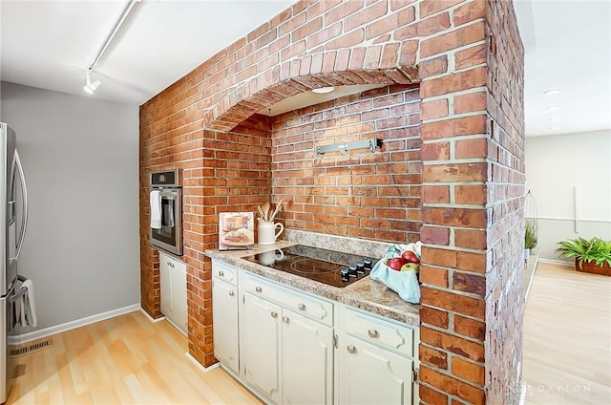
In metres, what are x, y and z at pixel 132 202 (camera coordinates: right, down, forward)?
(-2.02, -0.01, 3.44)

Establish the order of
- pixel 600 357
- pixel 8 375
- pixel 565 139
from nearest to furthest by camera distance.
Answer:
pixel 8 375, pixel 600 357, pixel 565 139

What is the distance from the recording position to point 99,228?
322cm

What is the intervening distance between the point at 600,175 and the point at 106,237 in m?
7.76

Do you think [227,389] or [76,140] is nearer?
[227,389]

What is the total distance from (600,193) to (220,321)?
673 centimetres

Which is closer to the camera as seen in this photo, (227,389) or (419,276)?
(419,276)

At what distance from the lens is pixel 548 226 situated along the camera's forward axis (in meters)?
5.84

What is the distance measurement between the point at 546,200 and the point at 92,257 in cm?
759

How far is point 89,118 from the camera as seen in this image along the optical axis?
3.12 meters

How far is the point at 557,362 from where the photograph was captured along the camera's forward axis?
2.51 metres

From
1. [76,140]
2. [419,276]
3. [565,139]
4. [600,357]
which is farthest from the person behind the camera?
[565,139]

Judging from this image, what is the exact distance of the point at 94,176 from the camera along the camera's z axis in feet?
10.4

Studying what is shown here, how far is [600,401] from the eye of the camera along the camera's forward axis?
2088 millimetres

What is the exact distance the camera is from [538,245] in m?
5.98

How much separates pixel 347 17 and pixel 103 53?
5.95 ft

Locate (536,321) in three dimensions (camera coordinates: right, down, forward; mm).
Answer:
(2566, 1323, 3289)

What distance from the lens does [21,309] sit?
2.31 meters

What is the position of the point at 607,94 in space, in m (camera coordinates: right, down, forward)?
(3.09, -1.11, 3.03)

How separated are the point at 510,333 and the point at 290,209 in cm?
184

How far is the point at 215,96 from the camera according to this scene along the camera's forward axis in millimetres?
2158

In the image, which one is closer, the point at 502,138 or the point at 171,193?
the point at 502,138

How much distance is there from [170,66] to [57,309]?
8.73ft
